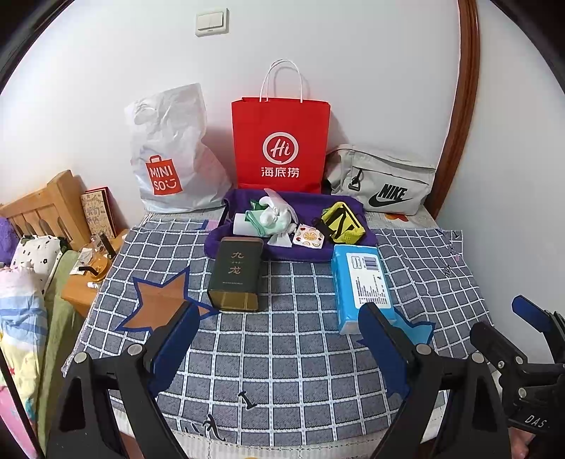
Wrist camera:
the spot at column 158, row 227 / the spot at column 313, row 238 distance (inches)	15
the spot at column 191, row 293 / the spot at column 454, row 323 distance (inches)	21
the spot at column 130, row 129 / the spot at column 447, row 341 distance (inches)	32
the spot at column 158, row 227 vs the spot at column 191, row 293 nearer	spot at column 191, row 293
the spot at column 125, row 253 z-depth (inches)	17
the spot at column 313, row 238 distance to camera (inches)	19
